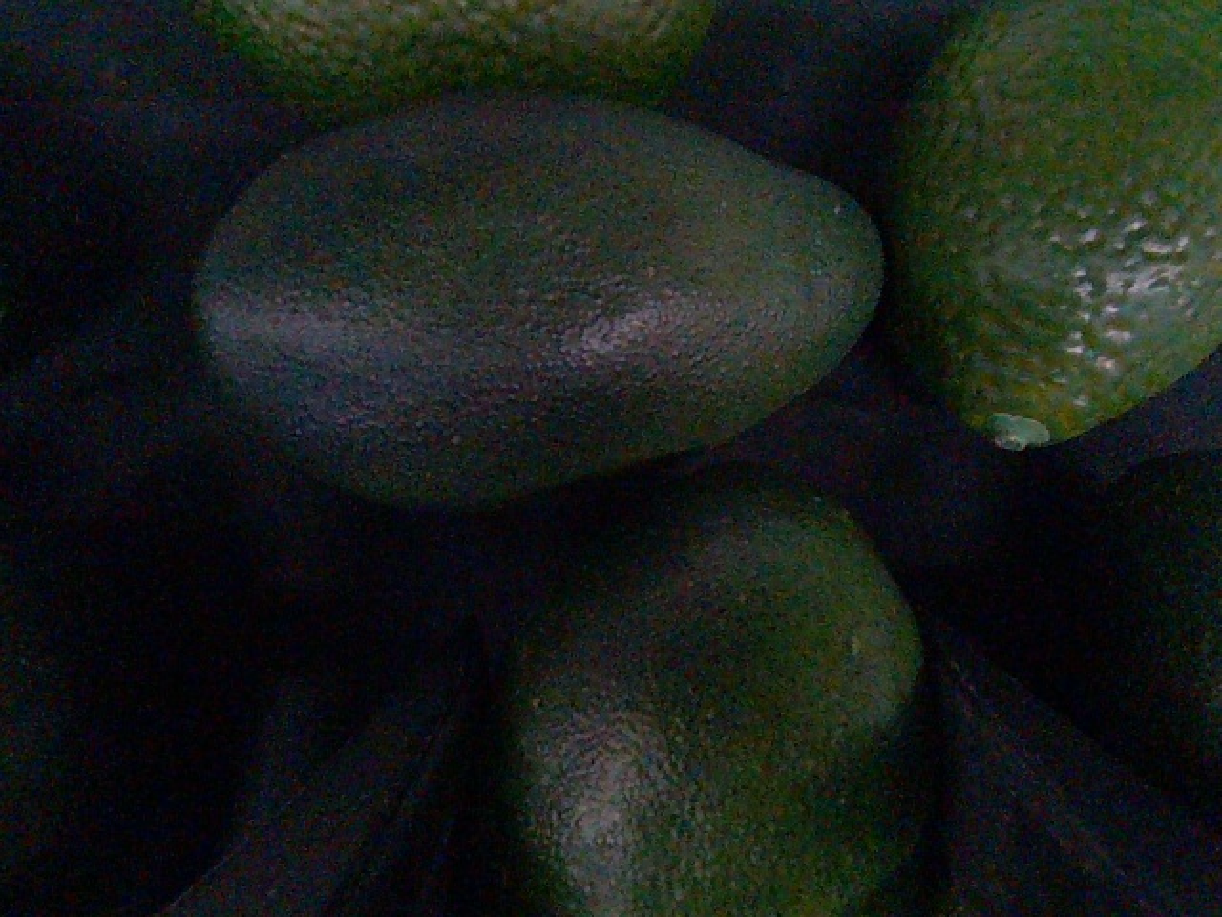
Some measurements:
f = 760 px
<question>Not the length, the width: how wide is the avocado at column 537, row 295?
(A) 2 in
(B) 1 in</question>
<answer>A</answer>
<question>How far into the scene is the avocado at column 537, row 295, counting from the camera?
(A) 3 in
(B) 2 in
(C) 6 in</question>
<answer>A</answer>
<question>Estimate the physical length of the avocado at column 537, row 295 from the picture.
(A) 2 in
(B) 5 in
(C) 3 in</question>
<answer>C</answer>
